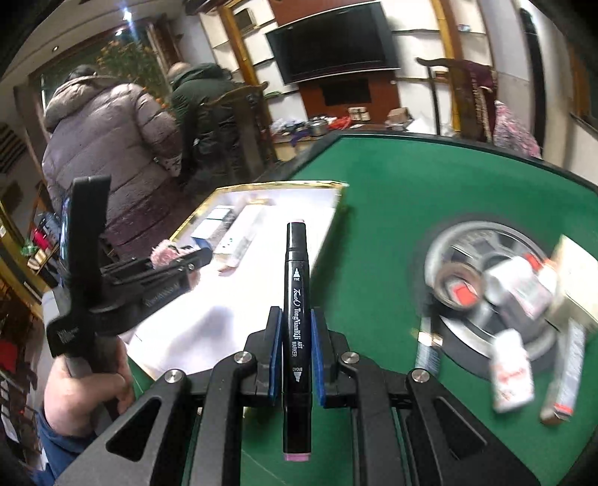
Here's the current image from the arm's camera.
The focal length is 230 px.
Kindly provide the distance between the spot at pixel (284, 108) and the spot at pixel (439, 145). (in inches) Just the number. 97
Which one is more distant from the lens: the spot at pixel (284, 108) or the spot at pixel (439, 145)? spot at pixel (284, 108)
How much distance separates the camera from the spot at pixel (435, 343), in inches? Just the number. 6
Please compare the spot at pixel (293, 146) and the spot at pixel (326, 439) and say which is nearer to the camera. spot at pixel (326, 439)
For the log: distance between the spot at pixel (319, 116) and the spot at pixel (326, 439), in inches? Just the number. 101
